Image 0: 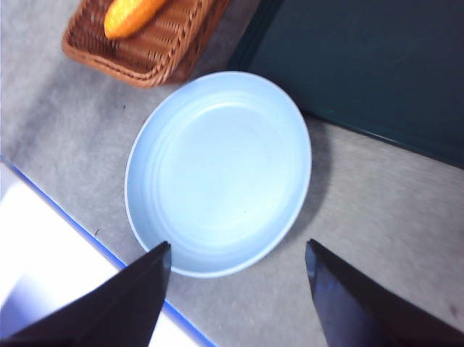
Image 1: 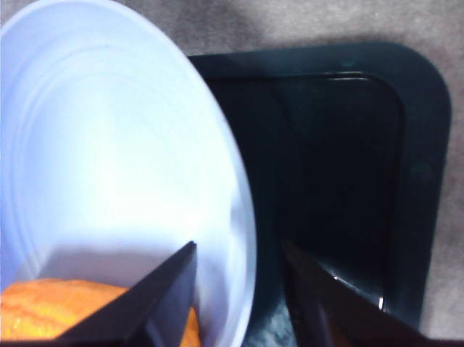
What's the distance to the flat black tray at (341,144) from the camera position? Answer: ~118mm
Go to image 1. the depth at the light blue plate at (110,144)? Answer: ~173mm
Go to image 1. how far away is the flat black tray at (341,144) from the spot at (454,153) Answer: ~35mm
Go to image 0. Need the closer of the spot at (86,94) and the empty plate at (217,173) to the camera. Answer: the empty plate at (217,173)
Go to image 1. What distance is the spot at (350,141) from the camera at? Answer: ~117mm
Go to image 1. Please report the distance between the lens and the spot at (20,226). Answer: ~209mm
